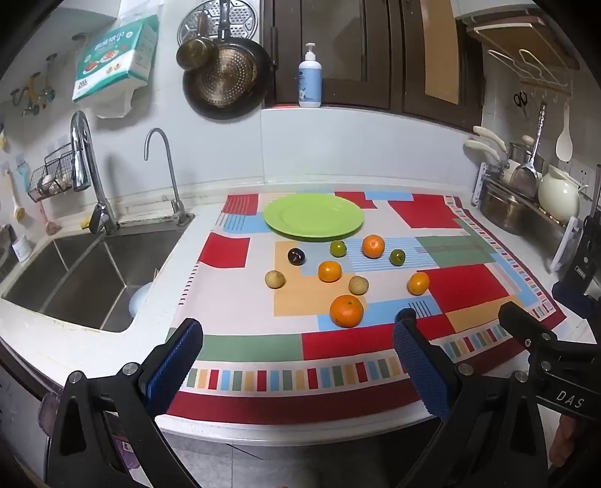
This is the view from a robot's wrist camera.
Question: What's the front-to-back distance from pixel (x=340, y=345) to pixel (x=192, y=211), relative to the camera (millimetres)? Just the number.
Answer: 318

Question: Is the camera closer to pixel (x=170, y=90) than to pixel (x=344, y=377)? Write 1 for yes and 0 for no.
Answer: 0

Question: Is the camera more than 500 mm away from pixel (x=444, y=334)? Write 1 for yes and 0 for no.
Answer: 0

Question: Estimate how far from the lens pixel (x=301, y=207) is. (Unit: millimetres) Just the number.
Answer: 544

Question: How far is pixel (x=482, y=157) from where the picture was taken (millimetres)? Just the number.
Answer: 551

